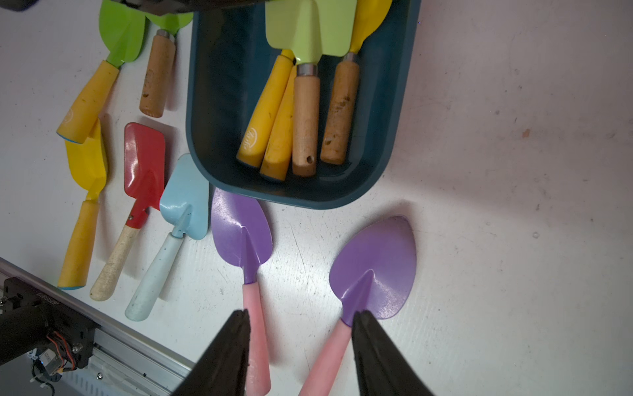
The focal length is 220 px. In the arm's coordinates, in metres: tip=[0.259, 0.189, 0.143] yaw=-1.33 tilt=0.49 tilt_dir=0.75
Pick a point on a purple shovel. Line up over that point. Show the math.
Purple shovel: pixel (372, 273)
Spot straight below the gripper: (340, 248)
Gap right in the image ≈ 0.030 m
Gap up in the image ≈ -0.021 m
Image right, in the arm's axes = (cos(yaw), sin(yaw)) = (cos(-1.33), sin(-1.33)) = (0.238, -0.971)
Image up, in the arm's axes = (-sin(yaw), cos(yaw)) = (0.971, 0.238)
Move = gap right * image right + gap up * image up = 0.030 * (0.238, -0.971) + (-0.021) * (0.971, 0.238) = (-0.013, -0.034) m
New position = tip + move = (0.259, 0.189) + (-0.013, -0.034) = (0.246, 0.155) m
Distance to move = sqrt((-0.013)^2 + (-0.034)^2) = 0.036 m
Lined up to begin with (within 0.02 m)? 0.036 >= 0.02, so no
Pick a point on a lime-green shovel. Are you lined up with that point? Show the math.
Lime-green shovel: pixel (170, 22)
Spot straight below the gripper: (340, 248)
Gap right in the image ≈ -0.196 m
Gap up in the image ≈ 0.229 m
Image right, in the arm's axes = (cos(yaw), sin(yaw)) = (cos(-1.33), sin(-1.33)) = (0.238, -0.971)
Image up, in the arm's axes = (-sin(yaw), cos(yaw)) = (0.971, 0.238)
Move = gap right * image right + gap up * image up = -0.196 * (0.238, -0.971) + 0.229 * (0.971, 0.238) = (0.176, 0.245) m
New position = tip + move = (0.259, 0.189) + (0.176, 0.245) = (0.435, 0.434) m
Distance to move = sqrt(0.176^2 + 0.245^2) = 0.302 m
Lined up (within 0.02 m)? 0.302 >= 0.02, so no
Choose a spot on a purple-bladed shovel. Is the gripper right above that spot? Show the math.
Purple-bladed shovel: pixel (242, 238)
Spot straight below the gripper: (340, 248)
Gap right in the image ≈ -0.110 m
Gap up in the image ≈ 0.002 m
Image right, in the arm's axes = (cos(yaw), sin(yaw)) = (cos(-1.33), sin(-1.33)) = (0.238, -0.971)
Image up, in the arm's axes = (-sin(yaw), cos(yaw)) = (0.971, 0.238)
Move = gap right * image right + gap up * image up = -0.110 * (0.238, -0.971) + 0.002 * (0.971, 0.238) = (-0.024, 0.107) m
New position = tip + move = (0.259, 0.189) + (-0.024, 0.107) = (0.235, 0.296) m
Distance to move = sqrt((-0.024)^2 + 0.107^2) = 0.110 m
Lined up (within 0.02 m)? 0.110 >= 0.02, so no
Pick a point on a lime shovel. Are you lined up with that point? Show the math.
Lime shovel: pixel (122, 21)
Spot straight below the gripper: (340, 248)
Gap right in the image ≈ -0.266 m
Gap up in the image ≈ 0.242 m
Image right, in the arm's axes = (cos(yaw), sin(yaw)) = (cos(-1.33), sin(-1.33)) = (0.238, -0.971)
Image up, in the arm's axes = (-sin(yaw), cos(yaw)) = (0.971, 0.238)
Move = gap right * image right + gap up * image up = -0.266 * (0.238, -0.971) + 0.242 * (0.971, 0.238) = (0.172, 0.316) m
New position = tip + move = (0.259, 0.189) + (0.172, 0.316) = (0.431, 0.505) m
Distance to move = sqrt(0.172^2 + 0.316^2) = 0.360 m
Lined up (within 0.02 m)? 0.360 >= 0.02, so no
